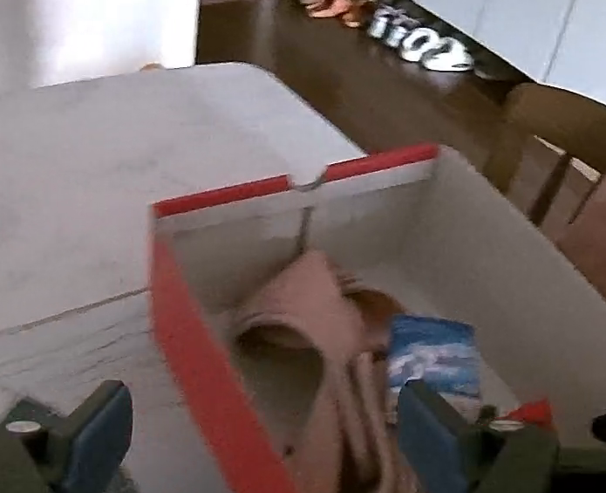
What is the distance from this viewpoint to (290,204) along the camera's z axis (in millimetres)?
396

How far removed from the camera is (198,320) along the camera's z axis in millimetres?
297

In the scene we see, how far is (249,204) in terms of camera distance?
0.376m

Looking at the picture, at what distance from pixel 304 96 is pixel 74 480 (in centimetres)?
208.5

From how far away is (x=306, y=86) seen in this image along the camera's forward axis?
7.100 ft

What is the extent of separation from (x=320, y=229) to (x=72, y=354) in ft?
0.585

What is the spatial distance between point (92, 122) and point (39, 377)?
0.906ft

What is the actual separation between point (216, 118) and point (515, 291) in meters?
0.334

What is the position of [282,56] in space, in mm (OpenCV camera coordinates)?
(-72, -690, 2297)

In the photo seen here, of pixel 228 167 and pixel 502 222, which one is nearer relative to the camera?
pixel 502 222

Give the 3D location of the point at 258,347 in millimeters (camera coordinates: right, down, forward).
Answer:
(-28, 64, 411)

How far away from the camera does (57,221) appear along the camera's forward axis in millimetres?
472

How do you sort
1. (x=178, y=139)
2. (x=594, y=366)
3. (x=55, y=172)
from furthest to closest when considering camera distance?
(x=178, y=139)
(x=55, y=172)
(x=594, y=366)

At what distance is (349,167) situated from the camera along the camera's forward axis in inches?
15.74

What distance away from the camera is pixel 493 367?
42.7 cm

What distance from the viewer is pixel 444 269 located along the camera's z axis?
45.0cm

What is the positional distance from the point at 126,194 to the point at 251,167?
11.2 cm

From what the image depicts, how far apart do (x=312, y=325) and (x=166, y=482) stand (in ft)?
0.396

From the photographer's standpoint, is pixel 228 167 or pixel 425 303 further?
pixel 228 167

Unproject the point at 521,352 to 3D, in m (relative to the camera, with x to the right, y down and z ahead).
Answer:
(0.141, 0.068, 0.400)

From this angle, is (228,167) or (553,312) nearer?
(553,312)

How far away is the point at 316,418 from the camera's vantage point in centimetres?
31.5

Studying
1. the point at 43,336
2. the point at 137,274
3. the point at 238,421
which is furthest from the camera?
the point at 137,274
